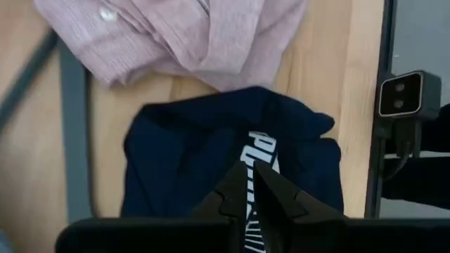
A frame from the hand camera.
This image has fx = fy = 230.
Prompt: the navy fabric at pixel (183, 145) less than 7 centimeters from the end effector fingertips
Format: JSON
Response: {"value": false}

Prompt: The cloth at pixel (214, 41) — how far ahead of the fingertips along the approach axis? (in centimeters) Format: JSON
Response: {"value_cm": 9.0}

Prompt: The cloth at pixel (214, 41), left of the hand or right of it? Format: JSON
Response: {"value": "left"}

